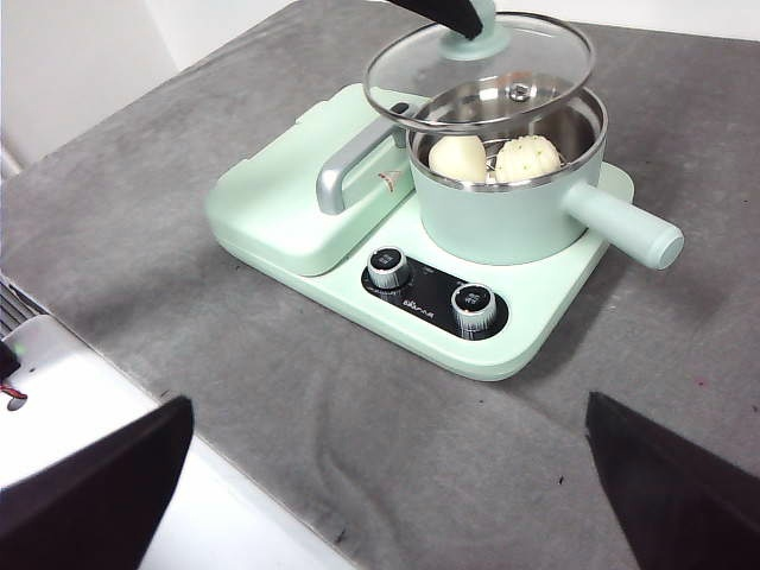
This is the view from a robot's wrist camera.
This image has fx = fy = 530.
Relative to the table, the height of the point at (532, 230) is 9.0 centimetres.
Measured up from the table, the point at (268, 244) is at 7.9 centimetres.
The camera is 38.6 centimetres above the table.
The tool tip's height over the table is 27.7 centimetres.
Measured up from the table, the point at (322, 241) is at 8.3 centimetres.
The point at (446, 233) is 7.7 centimetres above the table.
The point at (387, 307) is 5.5 centimetres above the table.
